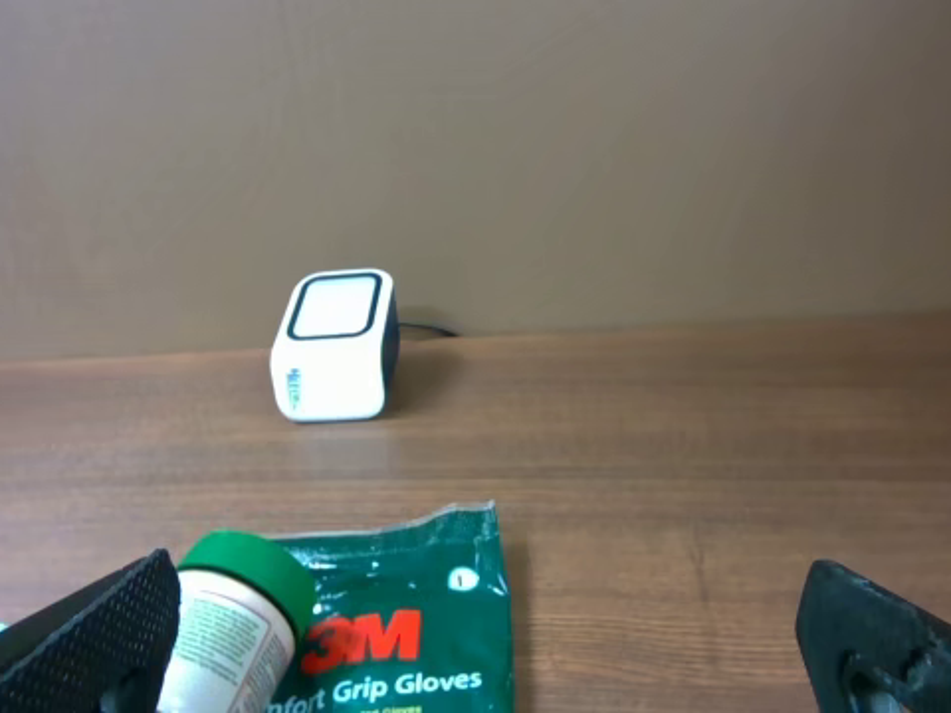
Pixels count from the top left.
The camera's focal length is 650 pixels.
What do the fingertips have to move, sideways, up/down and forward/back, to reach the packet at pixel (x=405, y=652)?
About 3.9 centimeters to the left, 17.2 centimeters down and 13.6 centimeters forward.
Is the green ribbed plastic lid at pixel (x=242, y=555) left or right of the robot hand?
My answer: left.
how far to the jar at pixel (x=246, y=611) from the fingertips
About 20.8 centimeters straight-line.
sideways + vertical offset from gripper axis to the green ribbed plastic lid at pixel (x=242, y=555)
To center the green ribbed plastic lid at pixel (x=242, y=555) on the tool axis, the gripper moves 10.9 centimeters to the left and 12.5 centimeters down.
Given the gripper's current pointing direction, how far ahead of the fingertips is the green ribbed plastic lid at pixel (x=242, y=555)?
Approx. 14.6 centimeters.
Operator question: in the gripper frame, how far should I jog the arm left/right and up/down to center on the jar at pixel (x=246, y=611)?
To center the jar at pixel (x=246, y=611) on the tool axis, the gripper moves 10.0 centimeters to the left and 13.4 centimeters down.
